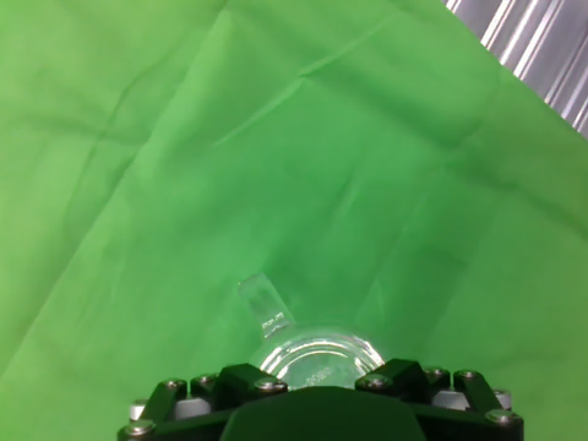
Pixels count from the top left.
farther from viewpoint the point at [284, 83] vs the point at [495, 125] - The point at [495, 125].
farther from viewpoint the point at [418, 25] vs the point at [502, 188] - The point at [502, 188].
farther from viewpoint the point at [441, 45] vs the point at [156, 70] - The point at [441, 45].
point-to-point distance the point at [502, 188]–the point at [418, 25] - 140 mm.
